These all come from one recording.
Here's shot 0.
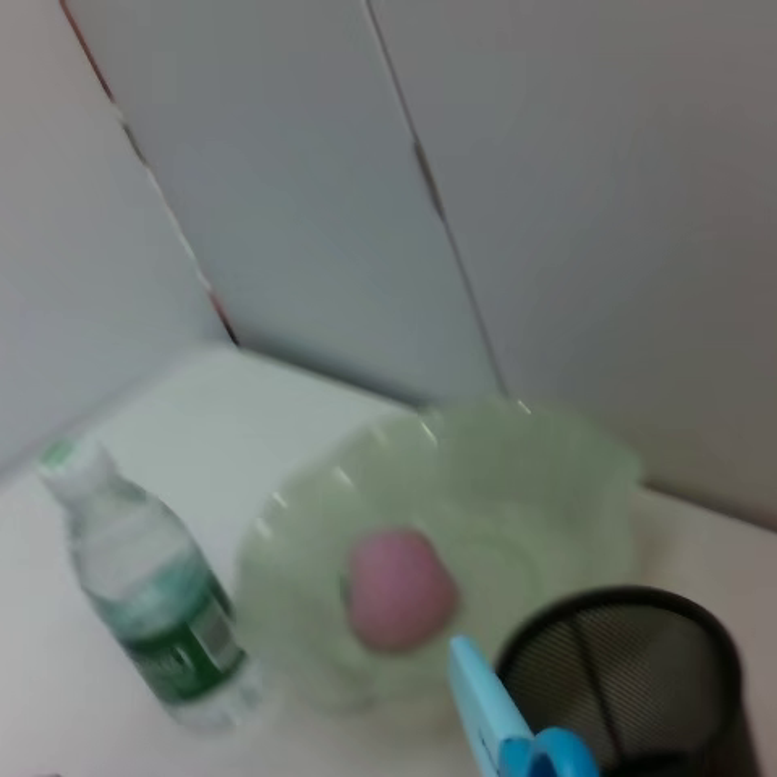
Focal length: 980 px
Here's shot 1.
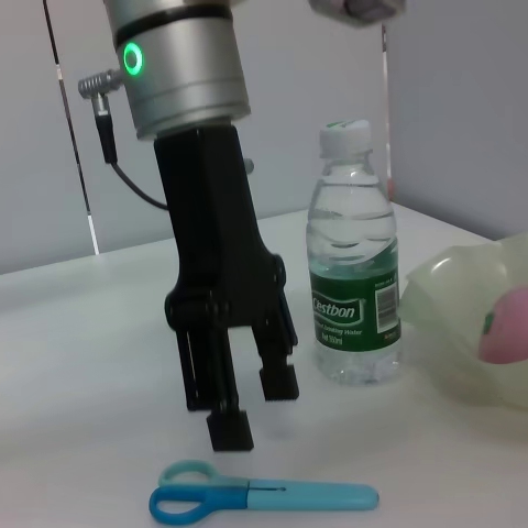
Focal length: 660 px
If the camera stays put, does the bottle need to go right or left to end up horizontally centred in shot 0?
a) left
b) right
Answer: b
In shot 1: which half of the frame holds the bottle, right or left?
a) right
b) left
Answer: a
